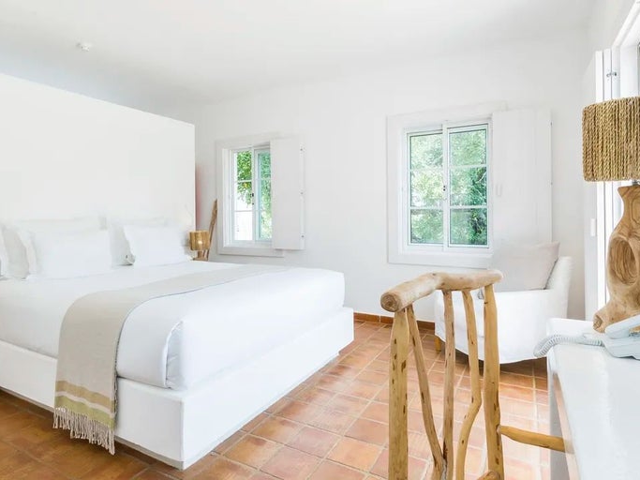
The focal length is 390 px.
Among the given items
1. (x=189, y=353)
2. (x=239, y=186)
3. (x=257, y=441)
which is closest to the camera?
(x=189, y=353)

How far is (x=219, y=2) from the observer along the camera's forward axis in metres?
2.88

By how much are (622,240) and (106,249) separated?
3.29 metres

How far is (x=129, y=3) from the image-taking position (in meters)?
2.85

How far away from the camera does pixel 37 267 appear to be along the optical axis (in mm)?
2700

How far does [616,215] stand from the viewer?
2478mm

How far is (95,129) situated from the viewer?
356cm

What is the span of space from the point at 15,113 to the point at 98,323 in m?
2.22

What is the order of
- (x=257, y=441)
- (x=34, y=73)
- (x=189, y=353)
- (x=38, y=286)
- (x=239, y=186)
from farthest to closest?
1. (x=239, y=186)
2. (x=34, y=73)
3. (x=38, y=286)
4. (x=257, y=441)
5. (x=189, y=353)

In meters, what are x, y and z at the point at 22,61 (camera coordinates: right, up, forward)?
(-2.99, 1.78, 3.78)

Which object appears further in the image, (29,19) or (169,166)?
(169,166)

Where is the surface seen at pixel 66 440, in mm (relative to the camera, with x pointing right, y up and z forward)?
(-1304, -1028, 1955)

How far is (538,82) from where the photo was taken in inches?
141

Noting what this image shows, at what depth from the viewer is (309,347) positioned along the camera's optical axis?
2.60m

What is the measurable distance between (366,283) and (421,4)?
2.65m

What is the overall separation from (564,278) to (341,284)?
5.48 ft

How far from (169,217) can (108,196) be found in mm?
758

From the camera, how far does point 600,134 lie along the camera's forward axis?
1162mm

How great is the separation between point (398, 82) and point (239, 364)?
3.37 metres

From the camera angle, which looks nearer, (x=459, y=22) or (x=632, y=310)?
(x=632, y=310)

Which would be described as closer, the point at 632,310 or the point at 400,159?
the point at 632,310

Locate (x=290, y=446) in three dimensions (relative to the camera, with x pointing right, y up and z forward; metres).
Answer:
(-0.16, -1.04, 1.97)

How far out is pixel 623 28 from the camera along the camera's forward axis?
87.1 inches
